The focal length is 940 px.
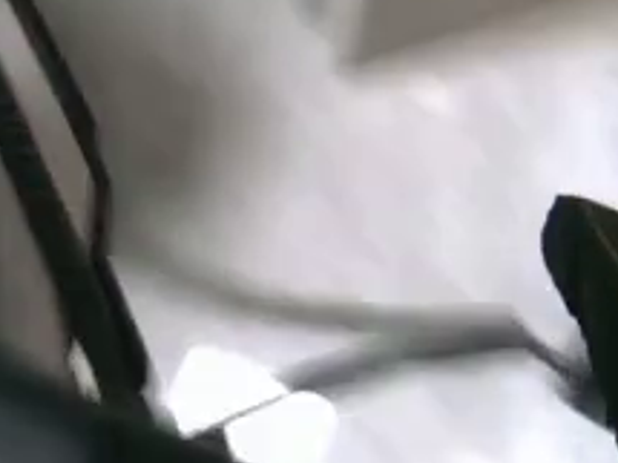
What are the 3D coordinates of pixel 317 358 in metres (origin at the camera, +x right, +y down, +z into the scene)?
(0.006, 0.107, 0.816)

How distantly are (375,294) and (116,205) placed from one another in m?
0.229

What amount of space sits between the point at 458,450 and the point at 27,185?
49.2 centimetres

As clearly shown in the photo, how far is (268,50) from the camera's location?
0.778 m

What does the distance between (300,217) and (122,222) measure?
14.8 centimetres

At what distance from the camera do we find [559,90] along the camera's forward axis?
2.657 feet

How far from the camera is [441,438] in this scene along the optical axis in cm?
83.9

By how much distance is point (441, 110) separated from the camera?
31.45 inches

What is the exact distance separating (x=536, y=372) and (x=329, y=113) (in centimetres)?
27.9

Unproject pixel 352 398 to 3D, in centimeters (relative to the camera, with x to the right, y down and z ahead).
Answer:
(3.5, 14.2, 82.4)

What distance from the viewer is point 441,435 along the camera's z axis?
0.839 m

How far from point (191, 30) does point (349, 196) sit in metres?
0.189

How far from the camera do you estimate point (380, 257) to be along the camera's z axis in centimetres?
80.9

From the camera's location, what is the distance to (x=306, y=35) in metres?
0.779

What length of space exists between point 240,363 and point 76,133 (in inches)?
13.00

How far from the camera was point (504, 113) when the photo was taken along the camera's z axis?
80.8 cm

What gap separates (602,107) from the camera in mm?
817

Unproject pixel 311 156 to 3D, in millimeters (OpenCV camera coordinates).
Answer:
(1, -62, 792)
